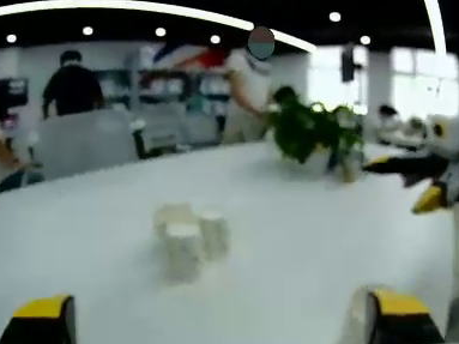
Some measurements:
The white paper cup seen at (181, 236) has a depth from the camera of 36.1 centimetres.
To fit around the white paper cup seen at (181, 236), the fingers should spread 5.4 centimetres.
